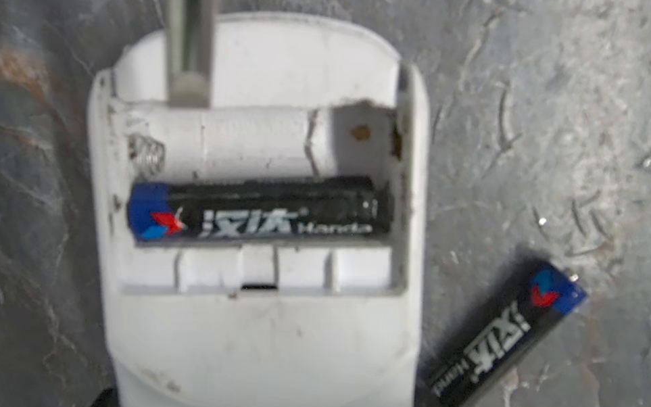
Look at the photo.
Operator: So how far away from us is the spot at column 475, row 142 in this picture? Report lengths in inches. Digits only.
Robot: 4.1
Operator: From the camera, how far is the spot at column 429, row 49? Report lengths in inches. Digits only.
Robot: 3.8
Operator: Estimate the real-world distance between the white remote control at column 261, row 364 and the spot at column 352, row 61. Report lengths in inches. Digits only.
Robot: 2.0
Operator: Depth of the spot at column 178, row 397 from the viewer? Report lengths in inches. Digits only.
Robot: 3.2
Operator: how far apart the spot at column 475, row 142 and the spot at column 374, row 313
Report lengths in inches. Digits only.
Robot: 1.8
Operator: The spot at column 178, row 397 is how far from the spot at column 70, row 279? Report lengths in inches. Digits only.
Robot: 2.0
